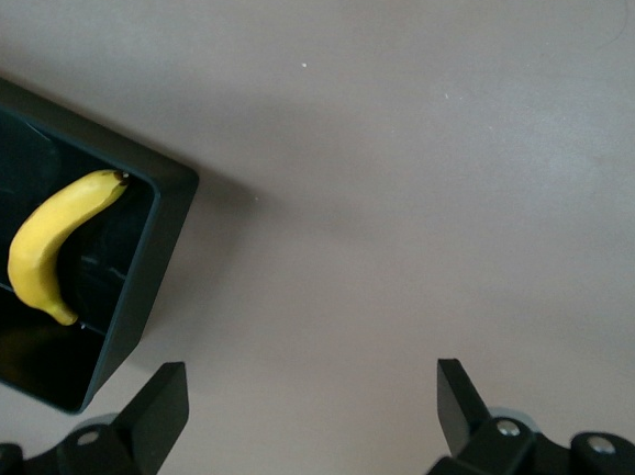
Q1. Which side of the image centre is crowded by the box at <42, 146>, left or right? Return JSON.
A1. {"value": "left"}

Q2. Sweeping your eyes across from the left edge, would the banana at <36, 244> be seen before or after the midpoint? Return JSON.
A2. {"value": "before"}

